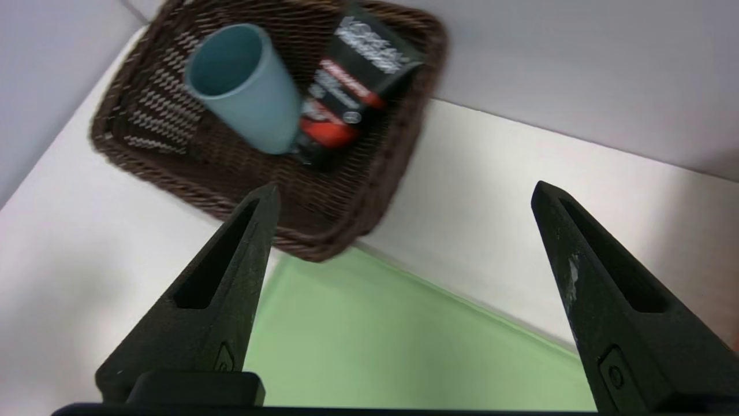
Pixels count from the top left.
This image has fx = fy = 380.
Range to the green tray at (404, 346)?
~11.6 inches
Is the blue-grey cup at (245, 86) more remote from the camera than pixel (48, 144)? True or false?
False
How far is the green tray at (404, 346) to the blue-grey cup at (245, 86)?
~9.3 inches
How far off is pixel (55, 312) from whoever took this picture?
~16.0 inches
What's the range from the camera to pixel (467, 107)?
~14.3 inches
how far away is pixel (252, 65) from the camera in this shot
~13.4 inches
What's the depth to pixel (390, 299)?
~12.2 inches
